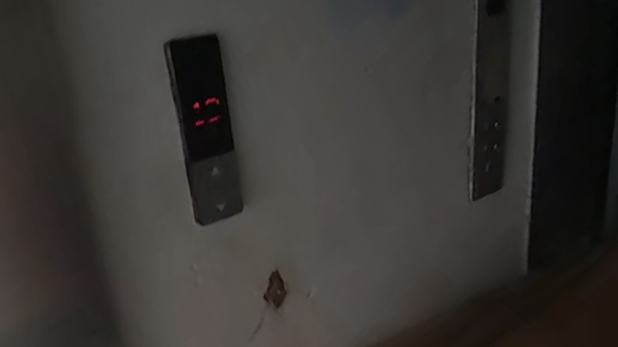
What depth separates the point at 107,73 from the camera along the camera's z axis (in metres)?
0.75

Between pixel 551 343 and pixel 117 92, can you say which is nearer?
pixel 117 92

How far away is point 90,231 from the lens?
2.622 ft

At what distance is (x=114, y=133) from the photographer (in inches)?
30.56

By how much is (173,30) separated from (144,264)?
0.35 metres

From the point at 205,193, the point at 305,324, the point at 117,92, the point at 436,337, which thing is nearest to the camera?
the point at 117,92

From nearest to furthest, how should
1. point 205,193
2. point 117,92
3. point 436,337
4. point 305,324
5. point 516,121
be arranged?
point 117,92
point 205,193
point 305,324
point 436,337
point 516,121

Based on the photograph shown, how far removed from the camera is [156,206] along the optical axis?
32.54 inches

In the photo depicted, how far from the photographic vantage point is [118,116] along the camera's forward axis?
0.77 metres

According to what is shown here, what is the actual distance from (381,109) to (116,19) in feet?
2.52

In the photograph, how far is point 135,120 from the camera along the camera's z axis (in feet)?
2.56

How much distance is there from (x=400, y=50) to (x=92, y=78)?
67.8 cm

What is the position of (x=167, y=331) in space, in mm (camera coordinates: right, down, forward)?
(-228, 254, 878)

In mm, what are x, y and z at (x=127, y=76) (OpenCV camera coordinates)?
(-252, -135, 759)

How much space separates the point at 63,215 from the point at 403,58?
0.78 meters

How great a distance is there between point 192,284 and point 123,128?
27.3 centimetres

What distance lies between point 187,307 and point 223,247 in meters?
0.11

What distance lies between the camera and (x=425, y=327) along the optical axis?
132.6 cm

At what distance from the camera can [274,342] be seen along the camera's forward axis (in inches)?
40.82

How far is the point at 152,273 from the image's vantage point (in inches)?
33.33

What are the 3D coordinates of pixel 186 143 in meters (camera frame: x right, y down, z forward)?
(-0.182, -0.044, 0.815)

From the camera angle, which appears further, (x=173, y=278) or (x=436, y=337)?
(x=436, y=337)
